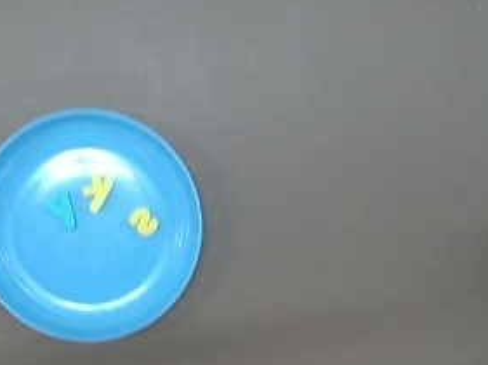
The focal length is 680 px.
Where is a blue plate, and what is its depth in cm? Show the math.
Location: (87, 209)
Opposite edges: (5, 144), (169, 308)
Apparent size = √((169 - 5)² + (308 - 144)²) = 232 px
Physical size ≈ 20.0 cm
Distance = focal length · physical size / apparent size = 680 · 20.0 / 232 = 58.6 cm
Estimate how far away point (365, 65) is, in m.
0.58
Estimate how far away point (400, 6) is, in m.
0.58
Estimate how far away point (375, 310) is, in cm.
61.3
